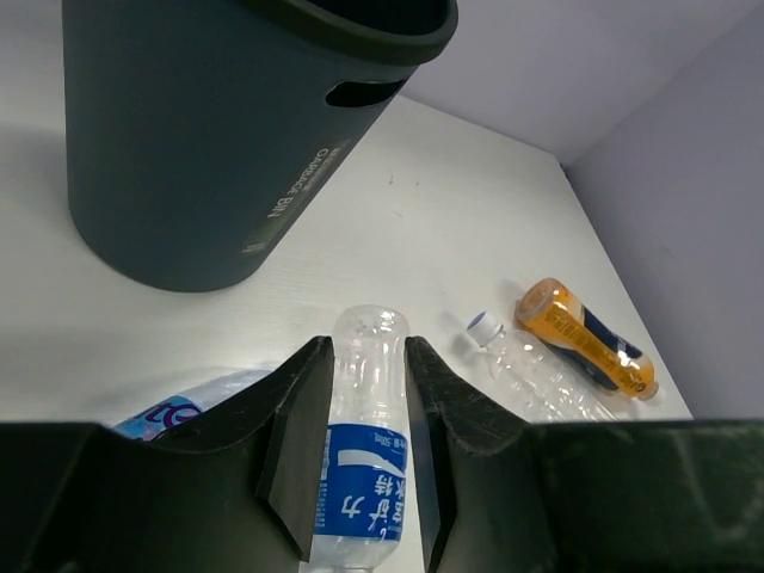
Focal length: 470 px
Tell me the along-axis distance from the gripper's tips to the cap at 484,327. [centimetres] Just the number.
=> 18.4
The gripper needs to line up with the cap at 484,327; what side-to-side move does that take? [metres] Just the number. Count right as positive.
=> +0.105
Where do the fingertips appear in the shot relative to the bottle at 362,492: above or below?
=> above
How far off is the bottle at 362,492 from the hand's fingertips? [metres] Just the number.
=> 0.177
